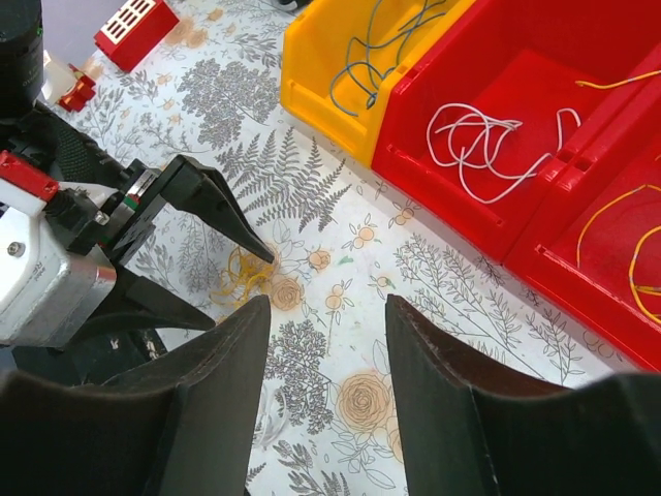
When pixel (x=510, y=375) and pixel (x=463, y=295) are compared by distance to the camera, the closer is pixel (x=510, y=375).
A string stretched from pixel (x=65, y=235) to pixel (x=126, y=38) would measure 45.5 cm.
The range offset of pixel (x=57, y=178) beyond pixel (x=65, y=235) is 5.1 cm.
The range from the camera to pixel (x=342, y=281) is 32.4 cm.
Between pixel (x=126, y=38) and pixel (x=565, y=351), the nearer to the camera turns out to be pixel (x=565, y=351).
